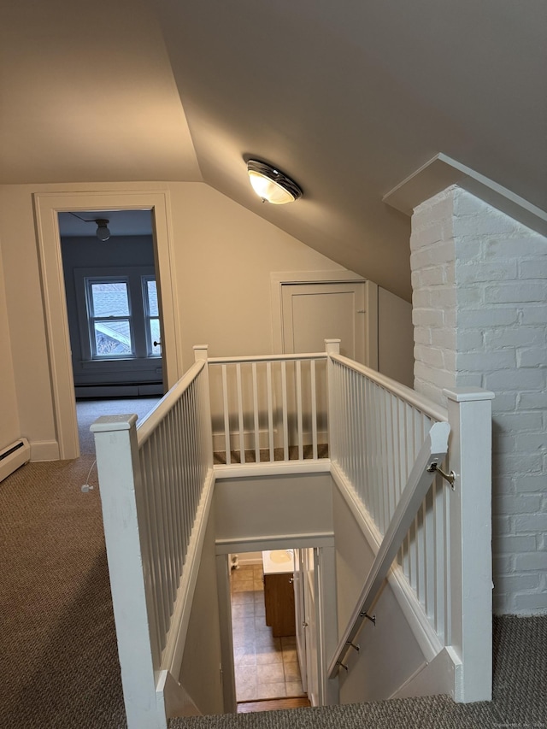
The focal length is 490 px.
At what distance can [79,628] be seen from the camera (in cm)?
196

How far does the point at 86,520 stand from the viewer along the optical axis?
296 centimetres

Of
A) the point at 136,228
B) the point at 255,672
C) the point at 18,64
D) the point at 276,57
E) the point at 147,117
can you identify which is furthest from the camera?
the point at 136,228

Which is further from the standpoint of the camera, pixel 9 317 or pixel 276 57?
pixel 9 317

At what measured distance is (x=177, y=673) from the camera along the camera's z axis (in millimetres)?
1616

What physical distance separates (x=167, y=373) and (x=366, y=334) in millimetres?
1760

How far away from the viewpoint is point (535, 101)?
1130mm

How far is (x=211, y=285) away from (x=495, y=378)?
2.74 m

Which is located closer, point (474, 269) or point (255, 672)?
point (474, 269)

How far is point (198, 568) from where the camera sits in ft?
7.73

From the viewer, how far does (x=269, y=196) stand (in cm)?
282

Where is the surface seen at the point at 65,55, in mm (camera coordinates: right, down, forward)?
(-834, -1239, 1959)

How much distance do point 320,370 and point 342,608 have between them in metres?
1.86

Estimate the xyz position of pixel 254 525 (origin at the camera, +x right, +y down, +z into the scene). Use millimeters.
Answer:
(-144, 1201, 3656)

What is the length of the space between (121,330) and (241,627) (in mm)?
4852

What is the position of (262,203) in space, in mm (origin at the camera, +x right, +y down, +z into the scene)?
(-79, -1182, 3598)

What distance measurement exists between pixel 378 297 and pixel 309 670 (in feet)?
12.6

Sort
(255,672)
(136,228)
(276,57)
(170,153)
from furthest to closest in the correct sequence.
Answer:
(136,228) > (255,672) > (170,153) > (276,57)

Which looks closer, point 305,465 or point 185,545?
point 185,545

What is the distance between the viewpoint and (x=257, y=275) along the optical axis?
4.14 meters

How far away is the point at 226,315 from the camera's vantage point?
4152 mm

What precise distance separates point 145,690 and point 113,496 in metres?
0.56

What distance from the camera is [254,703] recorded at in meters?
5.53
